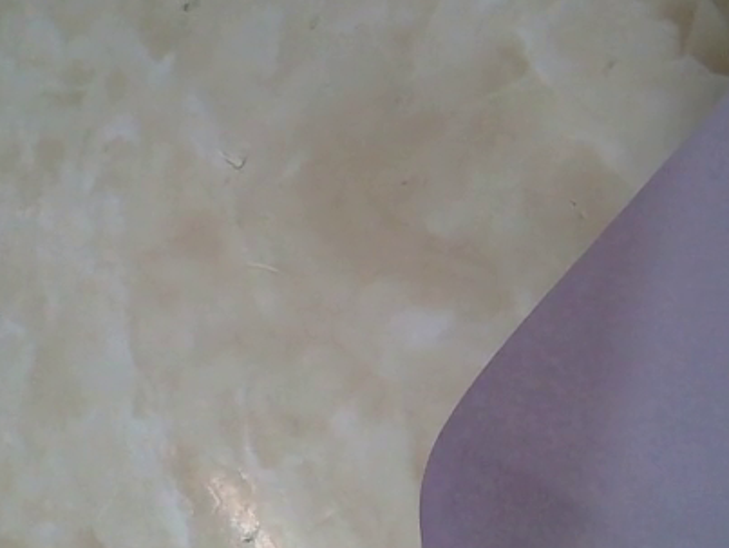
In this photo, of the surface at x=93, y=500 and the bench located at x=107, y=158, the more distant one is the bench located at x=107, y=158.
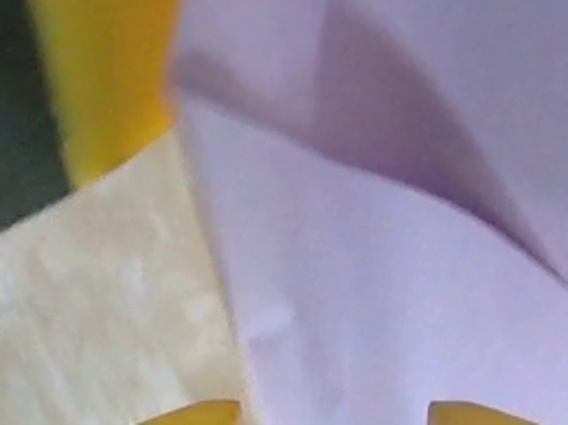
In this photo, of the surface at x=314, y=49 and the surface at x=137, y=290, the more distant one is the surface at x=137, y=290.
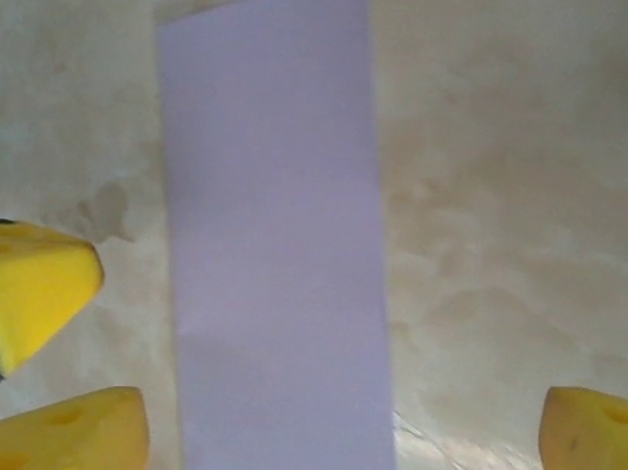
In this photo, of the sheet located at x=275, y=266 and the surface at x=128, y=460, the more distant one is the sheet located at x=275, y=266.
